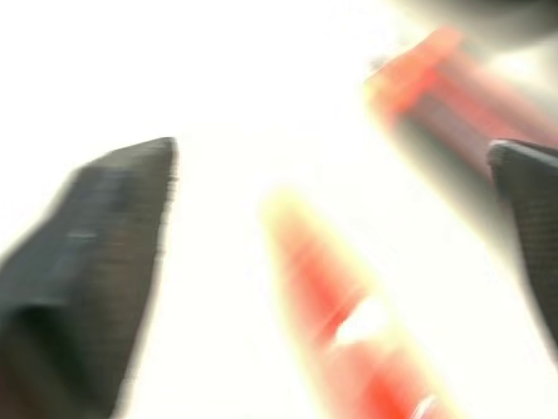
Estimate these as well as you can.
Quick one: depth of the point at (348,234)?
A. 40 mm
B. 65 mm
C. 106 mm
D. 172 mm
D.
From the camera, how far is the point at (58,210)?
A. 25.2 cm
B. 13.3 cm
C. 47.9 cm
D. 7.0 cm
D.
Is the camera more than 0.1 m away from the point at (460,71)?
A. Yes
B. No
A.
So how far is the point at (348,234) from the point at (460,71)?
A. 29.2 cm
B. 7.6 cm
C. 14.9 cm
B.
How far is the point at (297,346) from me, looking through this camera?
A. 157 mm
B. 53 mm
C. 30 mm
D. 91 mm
A.
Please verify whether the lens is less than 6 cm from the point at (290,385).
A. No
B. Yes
A.
